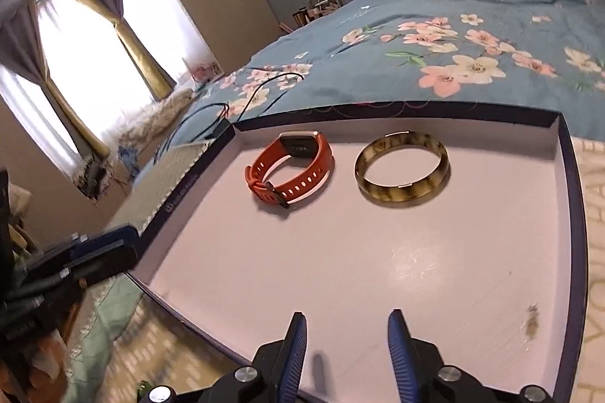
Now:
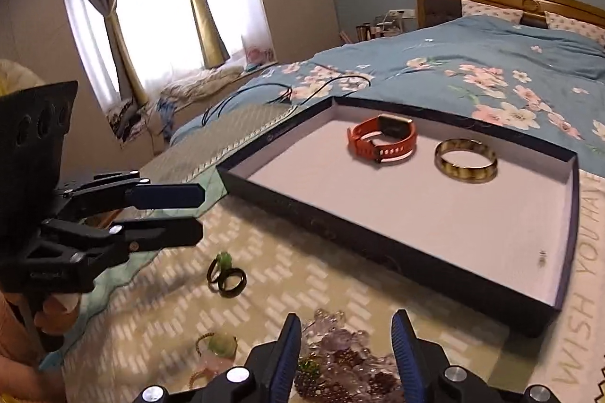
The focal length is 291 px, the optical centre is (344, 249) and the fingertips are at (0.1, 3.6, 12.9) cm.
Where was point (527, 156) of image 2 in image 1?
[490, 132]
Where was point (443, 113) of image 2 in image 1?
[360, 105]
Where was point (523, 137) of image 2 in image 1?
[479, 108]
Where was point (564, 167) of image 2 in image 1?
[546, 136]
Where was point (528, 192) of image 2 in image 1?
[500, 196]
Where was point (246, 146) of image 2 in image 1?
[148, 226]
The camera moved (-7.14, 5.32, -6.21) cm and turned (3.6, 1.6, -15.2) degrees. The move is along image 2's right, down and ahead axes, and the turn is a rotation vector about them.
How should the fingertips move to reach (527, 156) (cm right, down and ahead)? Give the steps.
In image 1: (490, 132)
Lens distortion: too large to triangulate
Depth ≈ 23.3 cm
Right of the camera ≈ 17.9 cm
Down from the camera ≈ -9.2 cm
From the fingertips = (right, down, depth) - fingertips = (17.9, -9.2, 23.3) - (0.1, 3.6, 12.9) = (17.8, -12.8, 10.4) cm
Between the fingers? no
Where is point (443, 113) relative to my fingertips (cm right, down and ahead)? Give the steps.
In image 1: (360, 105)
Lens distortion: too large to triangulate
Depth ≈ 27.1 cm
Right of the camera ≈ 10.4 cm
Down from the camera ≈ -14.5 cm
From the fingertips = (right, down, depth) - fingertips = (10.4, -14.5, 27.1) - (0.1, 3.6, 12.9) = (10.3, -18.1, 14.2) cm
Between the fingers? no
